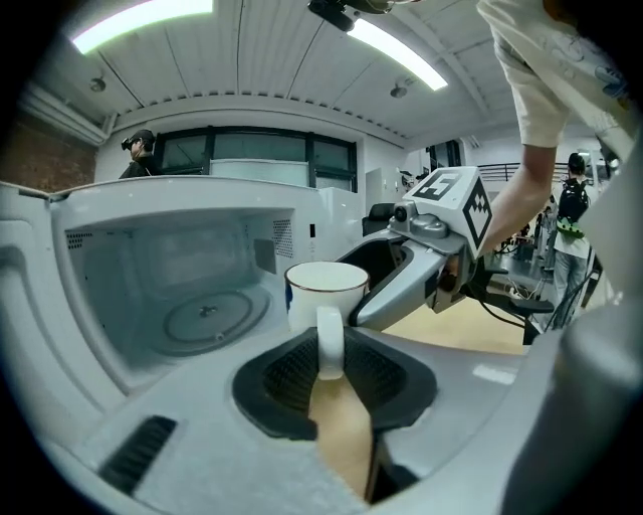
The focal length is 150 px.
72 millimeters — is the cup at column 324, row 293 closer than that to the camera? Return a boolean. false
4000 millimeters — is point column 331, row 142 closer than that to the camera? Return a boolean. true
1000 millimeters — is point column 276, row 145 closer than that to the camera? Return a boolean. false
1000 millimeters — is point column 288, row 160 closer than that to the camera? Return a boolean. false
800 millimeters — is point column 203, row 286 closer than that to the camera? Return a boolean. true
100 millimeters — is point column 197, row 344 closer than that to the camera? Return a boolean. false
